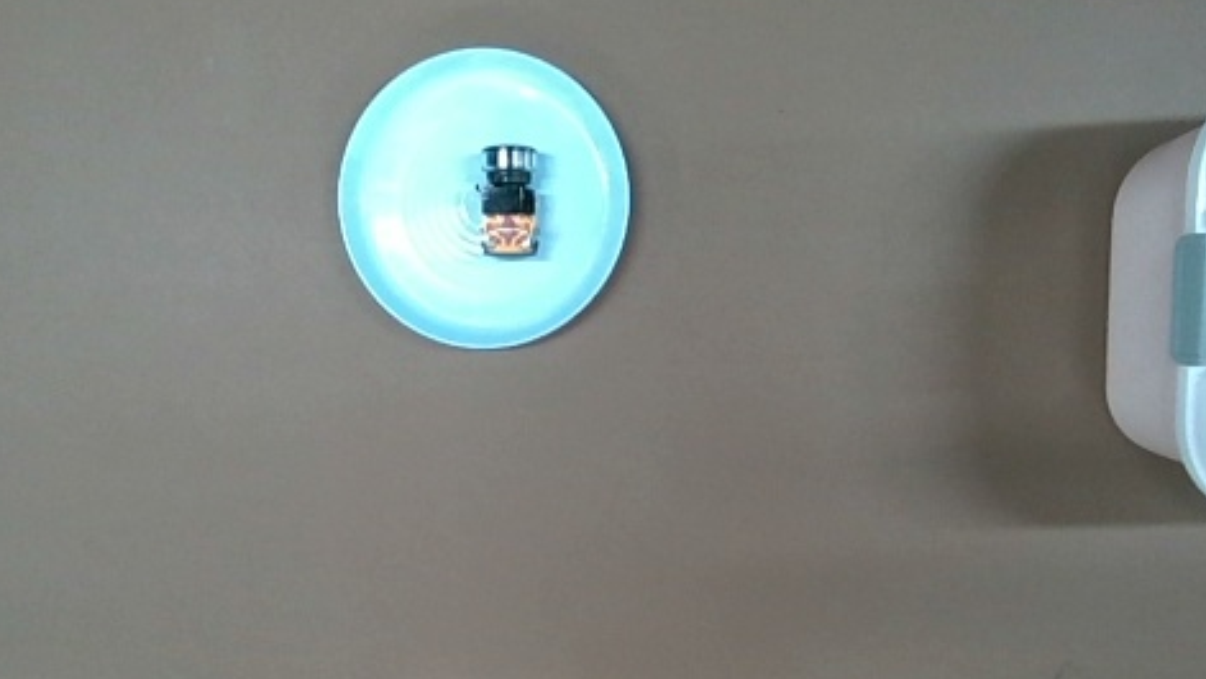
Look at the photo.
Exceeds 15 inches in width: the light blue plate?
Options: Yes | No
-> No
